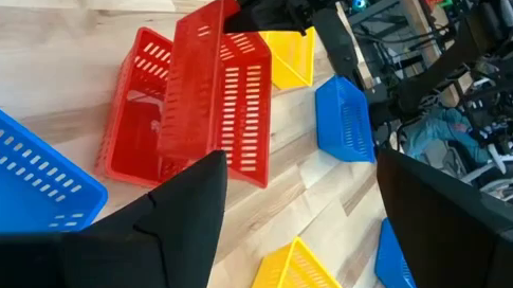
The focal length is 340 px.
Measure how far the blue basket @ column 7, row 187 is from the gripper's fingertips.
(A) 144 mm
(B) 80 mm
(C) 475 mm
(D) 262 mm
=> D
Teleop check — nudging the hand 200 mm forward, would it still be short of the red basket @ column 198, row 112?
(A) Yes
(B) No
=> B
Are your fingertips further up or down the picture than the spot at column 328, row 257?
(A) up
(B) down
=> A
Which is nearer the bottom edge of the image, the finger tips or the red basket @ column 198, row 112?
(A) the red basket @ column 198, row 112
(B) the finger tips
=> B
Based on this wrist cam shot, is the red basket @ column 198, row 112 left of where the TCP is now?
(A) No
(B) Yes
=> B
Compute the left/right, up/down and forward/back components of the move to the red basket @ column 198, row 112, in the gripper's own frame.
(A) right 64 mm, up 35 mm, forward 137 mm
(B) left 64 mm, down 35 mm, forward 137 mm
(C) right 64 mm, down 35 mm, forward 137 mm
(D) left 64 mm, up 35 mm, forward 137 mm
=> B
